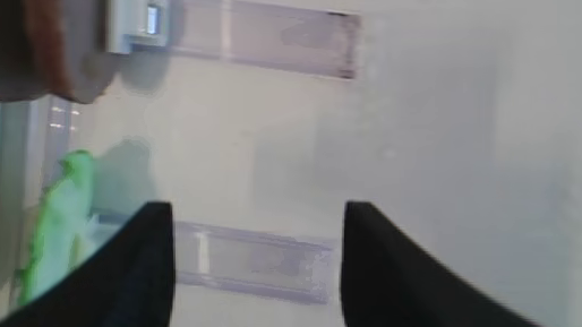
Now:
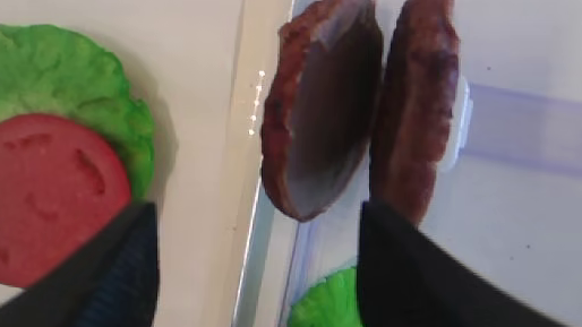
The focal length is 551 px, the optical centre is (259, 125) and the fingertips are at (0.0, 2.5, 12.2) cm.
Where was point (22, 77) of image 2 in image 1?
out of view
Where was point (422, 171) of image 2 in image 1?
[47, 32]
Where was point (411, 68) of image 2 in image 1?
out of view
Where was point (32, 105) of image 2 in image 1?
out of view
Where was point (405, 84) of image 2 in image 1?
out of view
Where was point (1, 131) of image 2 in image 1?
out of view
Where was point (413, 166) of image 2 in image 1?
[40, 29]
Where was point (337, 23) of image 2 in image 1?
out of view
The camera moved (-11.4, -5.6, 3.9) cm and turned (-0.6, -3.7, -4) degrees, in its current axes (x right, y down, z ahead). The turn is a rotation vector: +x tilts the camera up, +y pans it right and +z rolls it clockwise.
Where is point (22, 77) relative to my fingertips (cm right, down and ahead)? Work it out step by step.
Match in image 1: out of view, so can't triangulate
Estimated depth: about 25.8 cm
Right of the camera = (x - centre x) * depth / focal length = (22 - 259) * 25.8 / 551 = -11.1 cm
Down from the camera = (y - centre y) * depth / focal length = (77 - 125) * 25.8 / 551 = -2.2 cm
Offset = (right, down, depth) - fingertips = (-11.1, -2.2, 25.8) - (0.0, 2.5, 12.2) = (-11.1, -4.7, 13.6) cm
Would the fingertips close on that exact spot? no
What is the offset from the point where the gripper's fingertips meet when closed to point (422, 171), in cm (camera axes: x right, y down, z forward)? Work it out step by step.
Match in image 1: (47, 32)
Lens distortion: small
Corrected for the turn = (47, 32) rotated by (0.6, 3.7, 4) degrees = (94, 15)
Parallax in x = 94 - 422 = -328 px
Pixels from centre = 94 - 259 = -165 px
Depth = (focal length * move right - pixels from centre * move ahead) / parallax = (551 * (-11.4) - (-165) * 3.9) / (-328) = (-6281.4 - (-643.5)) / (-328) = -5637.9 / (-328) = 17.2 cm
Right of the camera = (x - centre x) * depth / focal length = (422 - 259) * 17.2 / 551 = 5.1 cm
Down from the camera = (y - centre y) * depth / focal length = (171 - 125) * 17.2 / 551 = 1.4 cm
Offset = (right, down, depth) - fingertips = (5.1, 1.4, 17.2) - (0.0, 2.5, 12.2) = (5.1, -1.1, 5.0) cm
Would the fingertips close on that exact spot? no
